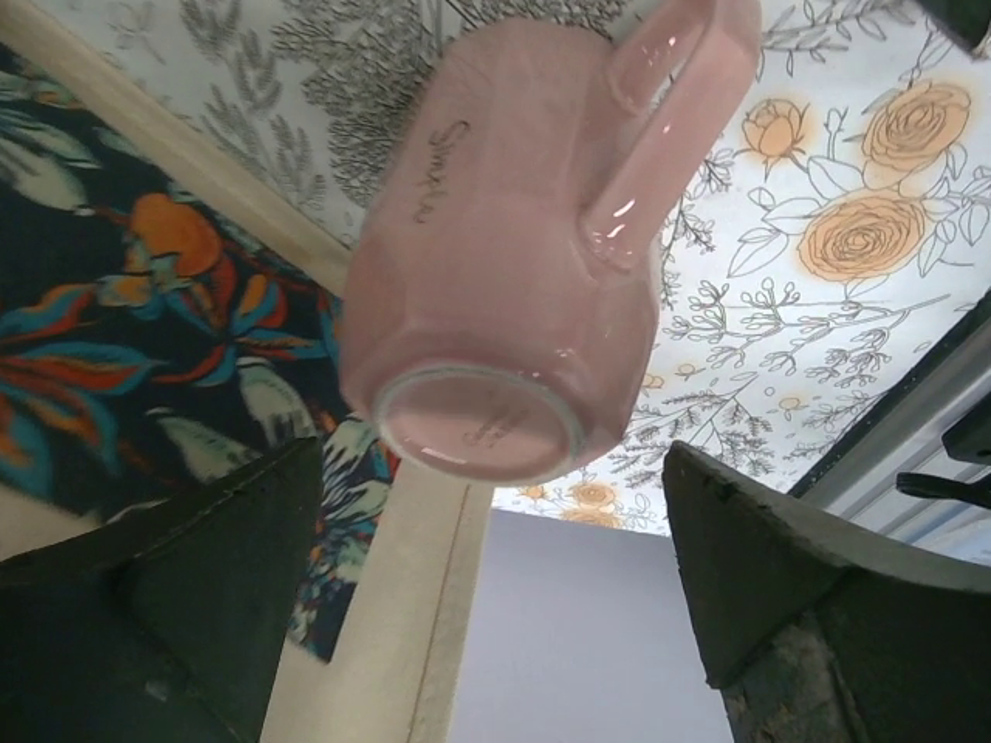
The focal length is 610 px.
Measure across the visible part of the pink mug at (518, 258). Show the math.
True size ≈ 12.5 cm
Edge pixels: (442, 470), (599, 38)
Apparent size = √((599 − 442)² + (470 − 38)²) = 460 px
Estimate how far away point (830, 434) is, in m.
0.298
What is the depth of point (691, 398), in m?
0.292
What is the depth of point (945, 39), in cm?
15.8
